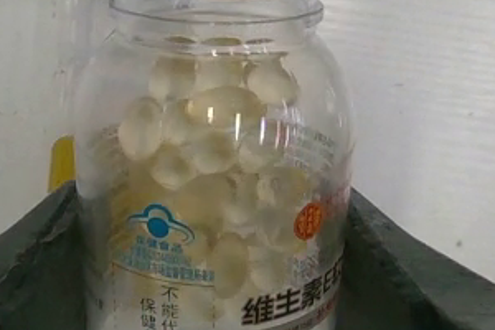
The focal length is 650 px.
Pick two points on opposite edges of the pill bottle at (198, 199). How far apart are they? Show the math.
True size: about 4.6 cm
Edges: (82, 203), (347, 196)
Size in the image = sqrt((347 - 82)^2 + (203 - 196)^2) = 265 px
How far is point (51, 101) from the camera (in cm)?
25.6
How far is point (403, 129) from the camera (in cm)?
24.3
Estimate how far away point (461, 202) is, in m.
0.242
